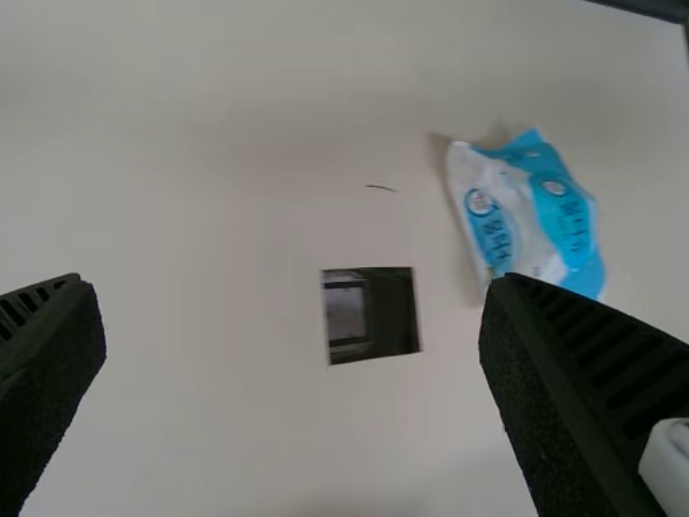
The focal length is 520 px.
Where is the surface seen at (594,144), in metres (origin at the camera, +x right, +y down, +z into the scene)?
(0.230, -0.105, 0.480)

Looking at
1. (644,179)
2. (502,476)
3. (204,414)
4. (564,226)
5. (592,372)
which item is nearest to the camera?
(592,372)

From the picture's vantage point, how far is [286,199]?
337mm

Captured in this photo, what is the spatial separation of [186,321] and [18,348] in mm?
217

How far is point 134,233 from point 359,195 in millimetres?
151

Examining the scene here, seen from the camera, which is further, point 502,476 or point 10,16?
point 502,476

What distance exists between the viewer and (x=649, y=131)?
51.9cm

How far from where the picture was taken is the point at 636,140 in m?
0.51

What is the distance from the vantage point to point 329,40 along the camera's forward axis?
0.37 metres

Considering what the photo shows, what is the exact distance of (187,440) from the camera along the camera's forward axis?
291 millimetres

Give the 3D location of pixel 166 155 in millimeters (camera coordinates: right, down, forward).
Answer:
(-107, -62, 307)

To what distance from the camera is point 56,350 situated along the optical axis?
0.305 ft

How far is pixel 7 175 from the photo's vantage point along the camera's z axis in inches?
10.55

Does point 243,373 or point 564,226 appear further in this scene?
point 564,226

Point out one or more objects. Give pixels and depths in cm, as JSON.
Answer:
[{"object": "scanner", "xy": [371, 315], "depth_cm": 35.4}, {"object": "pack", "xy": [525, 215], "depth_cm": 35.5}]

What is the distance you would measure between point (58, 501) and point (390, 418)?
0.647 ft

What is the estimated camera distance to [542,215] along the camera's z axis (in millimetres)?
349

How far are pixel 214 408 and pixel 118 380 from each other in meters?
0.06
